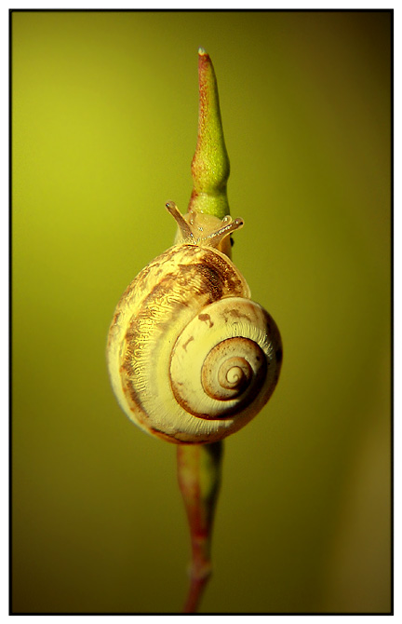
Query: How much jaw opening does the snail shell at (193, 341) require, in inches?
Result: That'd be about 0.5 inches.
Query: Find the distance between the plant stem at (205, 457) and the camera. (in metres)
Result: I'd say 0.057 metres.
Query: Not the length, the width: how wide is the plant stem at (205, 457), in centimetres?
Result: Around 0.3 centimetres across.
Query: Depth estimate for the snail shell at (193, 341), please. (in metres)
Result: I'd estimate 0.047 metres.
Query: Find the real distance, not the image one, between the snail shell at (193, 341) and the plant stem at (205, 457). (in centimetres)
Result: They're about 1.4 centimetres apart.
